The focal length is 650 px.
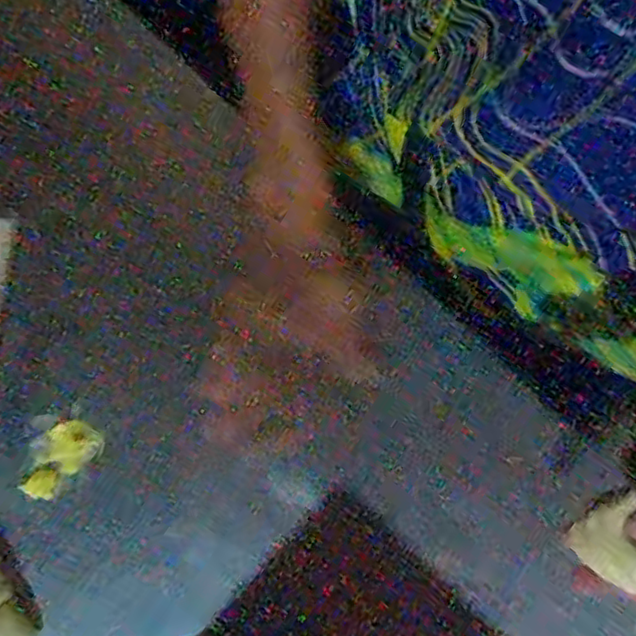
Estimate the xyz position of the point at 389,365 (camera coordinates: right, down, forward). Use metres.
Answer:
(0.050, 0.033, 0.451)

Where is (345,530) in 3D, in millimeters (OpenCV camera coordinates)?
(18, 140, 426)

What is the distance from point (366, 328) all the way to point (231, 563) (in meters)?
0.183

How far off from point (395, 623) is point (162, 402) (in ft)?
0.695

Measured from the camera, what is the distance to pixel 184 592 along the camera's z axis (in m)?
0.421

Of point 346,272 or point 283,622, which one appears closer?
point 283,622

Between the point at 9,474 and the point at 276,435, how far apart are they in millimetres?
182

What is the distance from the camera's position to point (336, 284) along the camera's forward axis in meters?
0.464

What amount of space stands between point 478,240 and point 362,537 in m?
0.210

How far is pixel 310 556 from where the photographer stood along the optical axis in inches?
16.65

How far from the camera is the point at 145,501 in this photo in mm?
440

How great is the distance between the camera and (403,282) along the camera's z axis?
0.453m

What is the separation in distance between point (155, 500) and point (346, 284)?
200mm

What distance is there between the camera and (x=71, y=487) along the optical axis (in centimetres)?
43.6

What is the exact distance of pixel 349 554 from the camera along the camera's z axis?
419 millimetres

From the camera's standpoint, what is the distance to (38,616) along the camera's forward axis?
0.408 m

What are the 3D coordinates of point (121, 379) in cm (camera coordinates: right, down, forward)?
(-14.0, 4.4, 45.7)

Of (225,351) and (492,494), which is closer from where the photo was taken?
(492,494)

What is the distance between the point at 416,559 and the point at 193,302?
232 mm

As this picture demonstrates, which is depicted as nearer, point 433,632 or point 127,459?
point 433,632

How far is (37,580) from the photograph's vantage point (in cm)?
41.4
